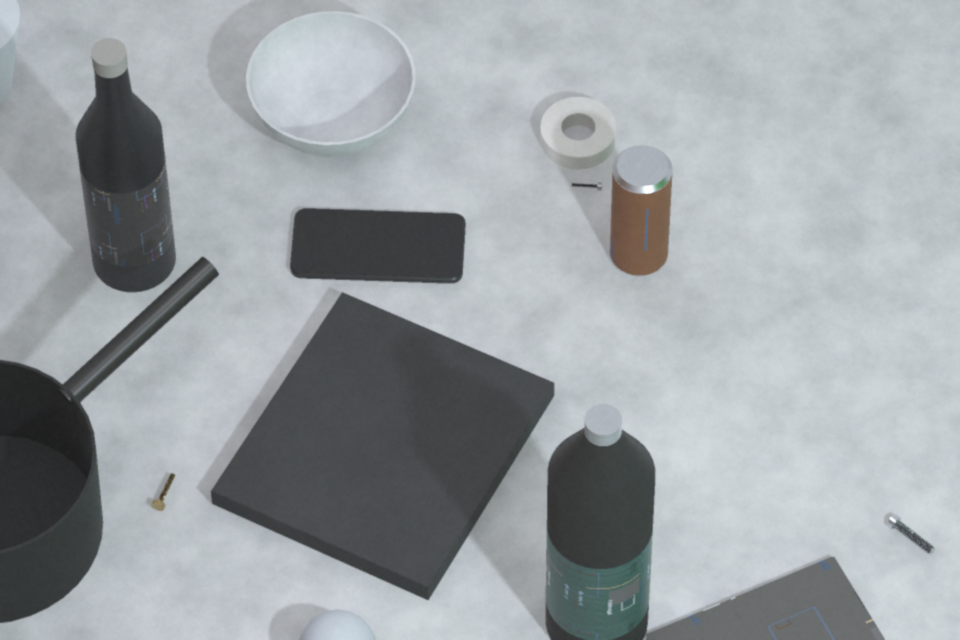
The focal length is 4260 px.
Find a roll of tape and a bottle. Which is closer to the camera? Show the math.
Roll of tape: pixel (577, 149), depth ≈ 391.0 cm
Bottle: pixel (599, 532), depth ≈ 344.6 cm
Compare the depths: 344.6 < 391.0
Closer to the camera: bottle
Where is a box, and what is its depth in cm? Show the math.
Position in the image: (383, 445)
Endpoints: (283, 382), (485, 506)
Apparent span = √((485 - 283)² + (506 - 382)²) = 237 px
Real span ≈ 21.9 cm
Depth = focal length · real span / apparent span = 4260 · 21.9 / 237 = 393.6 cm
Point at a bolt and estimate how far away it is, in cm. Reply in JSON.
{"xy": [159, 501], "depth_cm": 370.2}
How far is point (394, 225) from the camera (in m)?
3.875
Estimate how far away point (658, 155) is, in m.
3.761
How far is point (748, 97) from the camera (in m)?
3.967
